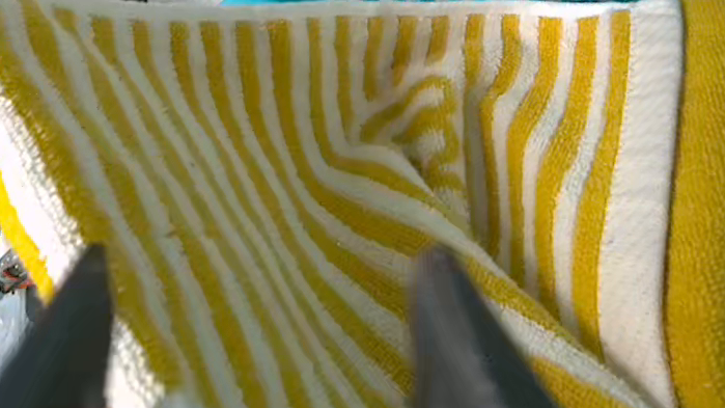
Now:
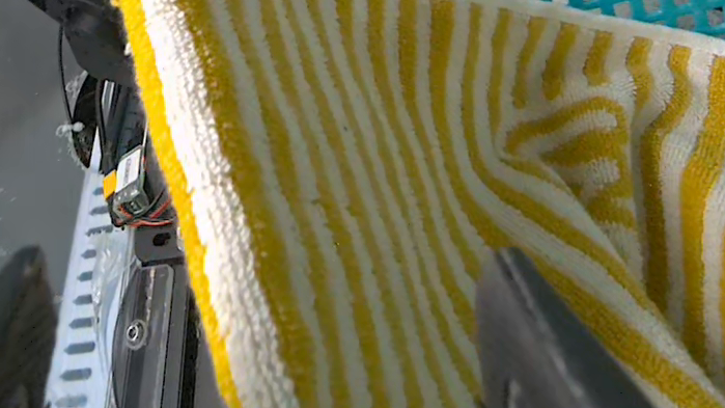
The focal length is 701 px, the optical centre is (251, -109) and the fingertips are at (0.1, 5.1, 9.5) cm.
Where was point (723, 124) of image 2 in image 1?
[549, 76]
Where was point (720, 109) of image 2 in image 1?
[547, 64]
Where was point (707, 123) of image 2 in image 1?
[537, 78]
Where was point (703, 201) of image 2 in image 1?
[523, 150]
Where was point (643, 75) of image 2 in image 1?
[474, 47]
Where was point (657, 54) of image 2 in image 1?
[490, 26]
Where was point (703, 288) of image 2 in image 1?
[523, 229]
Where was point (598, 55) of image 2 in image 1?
[439, 38]
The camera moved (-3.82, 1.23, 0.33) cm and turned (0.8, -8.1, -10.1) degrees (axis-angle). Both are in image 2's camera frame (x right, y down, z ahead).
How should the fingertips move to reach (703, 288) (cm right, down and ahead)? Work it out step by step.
Same point in image 1: (523, 229)
Lens distortion: small
Without the rotation = (523, 229) rotated by (-0.8, 8.1, 10.1) degrees = (575, 317)
Parallax in x = 575 - 703 = -128 px
Pixels from centre = 575 - 251 = 324 px
Depth = (focal length * move right - pixels from centre * move ahead) / parallax = (701 * (-3.82) - 324 * 0.33) / (-128) = (-2677.82 - 106.92) / (-128) = -2784.74 / (-128) = 21.8 cm
Right of the camera ~ 14.1 cm
Down from the camera ~ 11.5 cm
From the fingertips = (right, down, depth) - fingertips = (14.1, 11.5, 21.8) - (0.1, 5.1, 9.5) = (14.0, 6.4, 12.3) cm
Between the fingers? no
